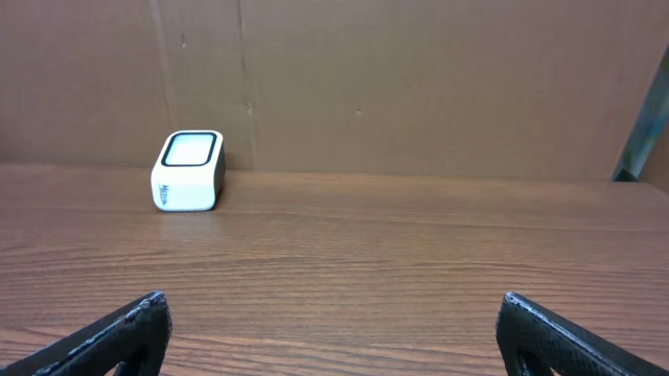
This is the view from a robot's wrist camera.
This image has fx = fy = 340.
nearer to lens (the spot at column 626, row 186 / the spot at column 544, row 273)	The spot at column 544, row 273.
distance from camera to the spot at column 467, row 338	306 millimetres.
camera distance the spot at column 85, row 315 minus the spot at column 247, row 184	-269 millimetres.
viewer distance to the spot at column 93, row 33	560 millimetres.
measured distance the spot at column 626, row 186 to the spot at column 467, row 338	530 millimetres.
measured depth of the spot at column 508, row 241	447 millimetres.
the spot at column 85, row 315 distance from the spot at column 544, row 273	489 millimetres.
